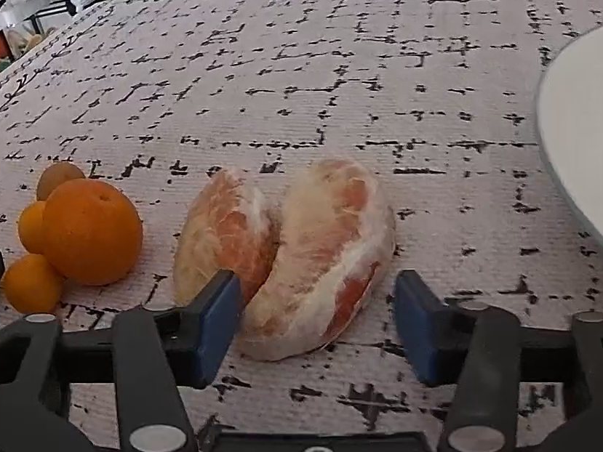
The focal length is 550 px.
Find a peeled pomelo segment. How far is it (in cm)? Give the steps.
Position in the image: (337, 229)
Edge pixels: (278, 250), (374, 284)
Size in pixels = √((374 - 278)² + (284 - 250)²) = 102 px
True size ≈ 3.4 cm
Distance = focal length · true size / size in pixels = 550 · 3.4 / 102 = 18.3 cm
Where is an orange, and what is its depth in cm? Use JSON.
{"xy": [91, 223], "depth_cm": 18.2}
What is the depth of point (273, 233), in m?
0.20
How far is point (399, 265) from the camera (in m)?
0.18
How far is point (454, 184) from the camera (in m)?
0.21
